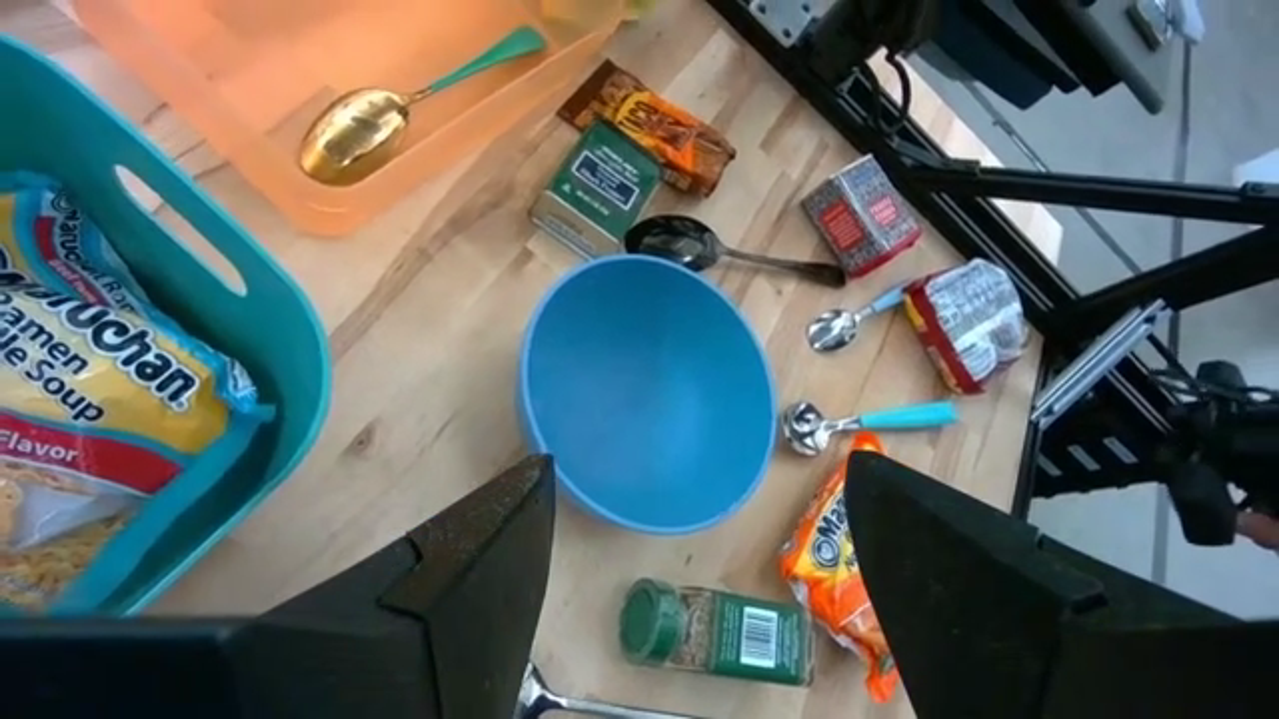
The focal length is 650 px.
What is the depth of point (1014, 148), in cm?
261.6
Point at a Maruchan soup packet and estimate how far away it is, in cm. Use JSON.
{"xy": [90, 450], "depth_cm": 23.3}
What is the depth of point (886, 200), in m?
0.531
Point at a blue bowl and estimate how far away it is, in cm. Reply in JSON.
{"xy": [650, 398], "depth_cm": 40.3}
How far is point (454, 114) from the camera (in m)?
0.412
